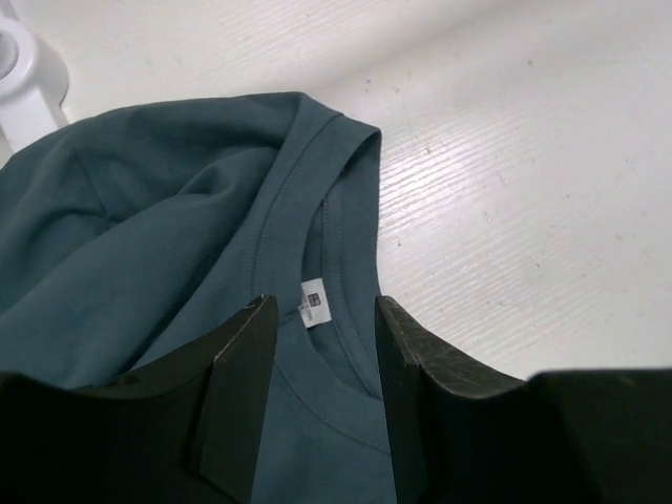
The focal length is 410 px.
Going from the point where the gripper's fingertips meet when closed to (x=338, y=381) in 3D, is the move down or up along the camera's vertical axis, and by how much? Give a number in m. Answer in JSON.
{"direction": "down", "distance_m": 0.051}

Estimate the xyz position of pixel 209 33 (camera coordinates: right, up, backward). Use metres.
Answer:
(-0.085, 0.147, -0.267)

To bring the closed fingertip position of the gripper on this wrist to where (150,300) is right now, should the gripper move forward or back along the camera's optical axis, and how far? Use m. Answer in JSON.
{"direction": "forward", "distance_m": 0.047}

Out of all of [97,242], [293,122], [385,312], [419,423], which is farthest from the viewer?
[293,122]

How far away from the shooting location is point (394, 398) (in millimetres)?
96

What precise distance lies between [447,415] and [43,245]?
244 mm

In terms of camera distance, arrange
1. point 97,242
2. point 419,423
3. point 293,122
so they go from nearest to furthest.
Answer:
point 419,423 → point 97,242 → point 293,122

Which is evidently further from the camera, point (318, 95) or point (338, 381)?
point (318, 95)

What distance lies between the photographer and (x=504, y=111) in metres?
0.250

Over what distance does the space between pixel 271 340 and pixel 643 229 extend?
227 mm

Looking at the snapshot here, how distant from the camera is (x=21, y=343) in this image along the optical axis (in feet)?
0.662

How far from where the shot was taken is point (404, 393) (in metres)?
0.081

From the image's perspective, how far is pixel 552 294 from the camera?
0.765 feet

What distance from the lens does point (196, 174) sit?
0.229m

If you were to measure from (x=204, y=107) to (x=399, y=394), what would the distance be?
0.202 metres

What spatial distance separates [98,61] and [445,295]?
26.8 cm

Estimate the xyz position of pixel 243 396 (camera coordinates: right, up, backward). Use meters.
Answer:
(-0.023, -0.033, -0.099)

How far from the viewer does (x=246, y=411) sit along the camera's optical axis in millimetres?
102

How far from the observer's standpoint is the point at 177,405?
6.1 cm

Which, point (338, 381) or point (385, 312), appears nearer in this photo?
point (385, 312)

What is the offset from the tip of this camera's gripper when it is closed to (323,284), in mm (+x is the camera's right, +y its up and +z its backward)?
(-3, 2, -80)

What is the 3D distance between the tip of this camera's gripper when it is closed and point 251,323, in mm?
42

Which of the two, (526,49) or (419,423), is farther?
(526,49)

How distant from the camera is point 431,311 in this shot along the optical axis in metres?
0.235

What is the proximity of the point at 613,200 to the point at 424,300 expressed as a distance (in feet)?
0.416

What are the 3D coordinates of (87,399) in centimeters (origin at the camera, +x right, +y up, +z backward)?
(-2.6, -1.5, -4.2)

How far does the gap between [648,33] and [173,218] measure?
0.304m
